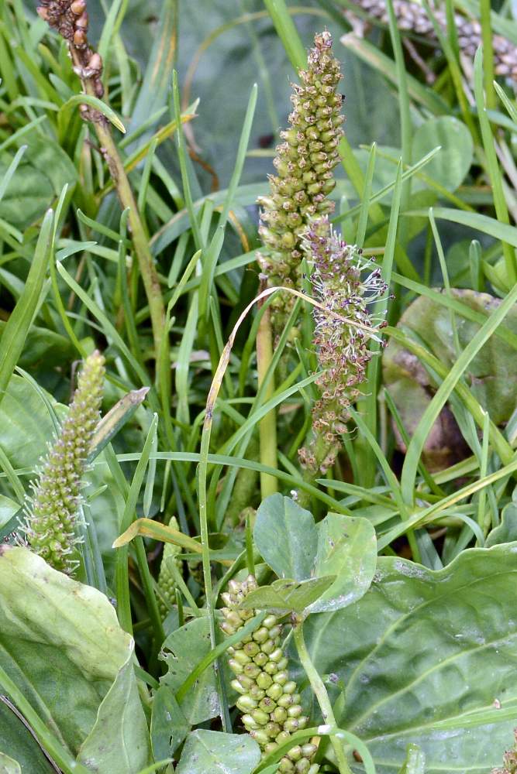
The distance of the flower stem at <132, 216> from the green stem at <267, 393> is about 3 centimetres.
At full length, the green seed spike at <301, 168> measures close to 4 centimetres.
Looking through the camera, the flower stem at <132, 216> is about 18 centimetres away.
